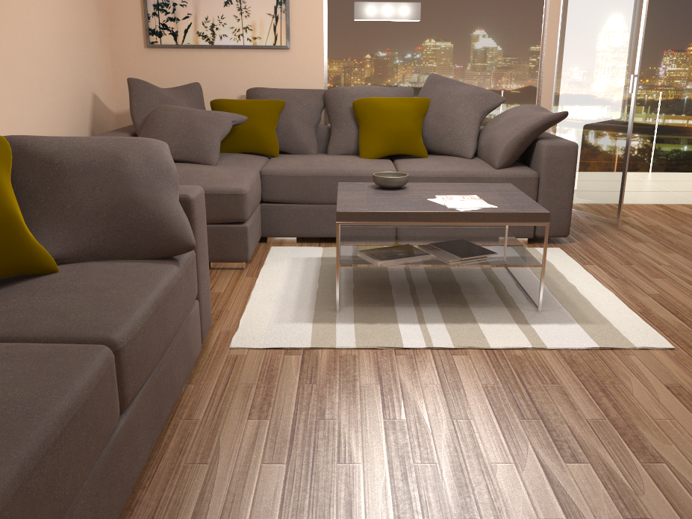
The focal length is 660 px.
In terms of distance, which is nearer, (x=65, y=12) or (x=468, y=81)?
(x=65, y=12)

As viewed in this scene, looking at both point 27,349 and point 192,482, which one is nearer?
point 27,349

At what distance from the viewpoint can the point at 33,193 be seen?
2.48 meters

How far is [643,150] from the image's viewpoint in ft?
31.7

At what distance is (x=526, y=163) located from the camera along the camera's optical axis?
5125 millimetres

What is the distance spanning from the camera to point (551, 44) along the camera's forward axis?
588 centimetres

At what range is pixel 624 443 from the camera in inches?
92.8

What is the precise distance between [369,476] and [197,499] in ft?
1.81

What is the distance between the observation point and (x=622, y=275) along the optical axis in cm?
420

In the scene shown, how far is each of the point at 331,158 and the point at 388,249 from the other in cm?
156

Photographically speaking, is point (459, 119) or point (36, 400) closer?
point (36, 400)

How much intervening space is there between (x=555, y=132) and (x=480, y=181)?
172cm

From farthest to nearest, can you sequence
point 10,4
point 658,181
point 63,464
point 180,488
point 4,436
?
1. point 658,181
2. point 10,4
3. point 180,488
4. point 63,464
5. point 4,436

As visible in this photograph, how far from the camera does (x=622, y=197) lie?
17.8ft

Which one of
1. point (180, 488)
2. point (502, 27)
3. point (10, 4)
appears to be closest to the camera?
point (180, 488)

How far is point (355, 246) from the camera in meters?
3.85

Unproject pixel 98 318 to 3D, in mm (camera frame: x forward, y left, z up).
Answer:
(2003, 742, -177)

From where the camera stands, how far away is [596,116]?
5.59 m

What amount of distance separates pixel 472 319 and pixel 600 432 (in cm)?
112

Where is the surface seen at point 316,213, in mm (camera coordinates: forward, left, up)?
(4838, 218, 338)

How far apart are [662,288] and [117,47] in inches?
191

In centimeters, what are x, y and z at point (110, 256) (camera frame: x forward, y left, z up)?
(252, 89, 1)

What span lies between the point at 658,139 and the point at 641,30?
16.5 ft
